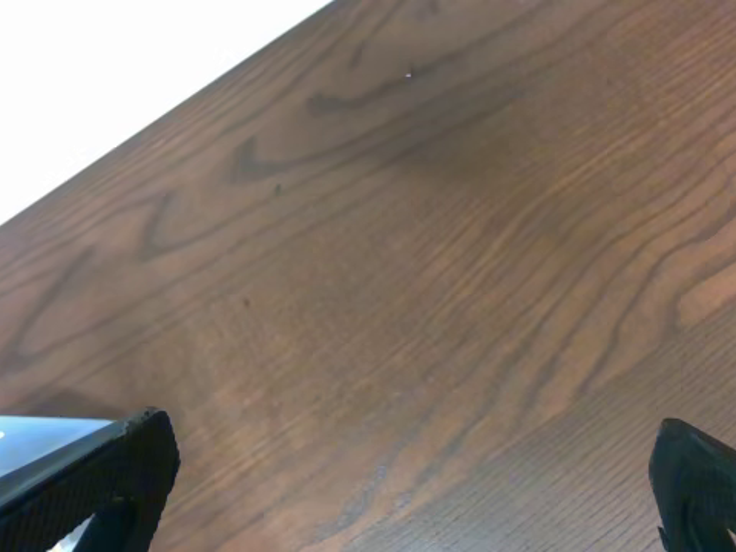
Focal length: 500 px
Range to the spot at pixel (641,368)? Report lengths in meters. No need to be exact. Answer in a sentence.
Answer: The camera sees the spot at pixel (641,368) at a depth of 0.29 m.
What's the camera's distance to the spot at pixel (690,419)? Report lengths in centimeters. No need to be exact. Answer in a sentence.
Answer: The estimated depth of the spot at pixel (690,419) from the camera is 28 cm.
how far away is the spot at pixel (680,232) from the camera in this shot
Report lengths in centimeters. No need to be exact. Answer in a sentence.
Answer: The spot at pixel (680,232) is at a depth of 30 cm.
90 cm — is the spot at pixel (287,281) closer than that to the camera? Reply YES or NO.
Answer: YES.
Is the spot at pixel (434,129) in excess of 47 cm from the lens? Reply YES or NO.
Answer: NO.
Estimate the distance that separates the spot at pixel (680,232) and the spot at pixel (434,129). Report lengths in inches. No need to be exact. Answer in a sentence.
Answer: A straight line from the spot at pixel (680,232) to the spot at pixel (434,129) would be 7 in long.
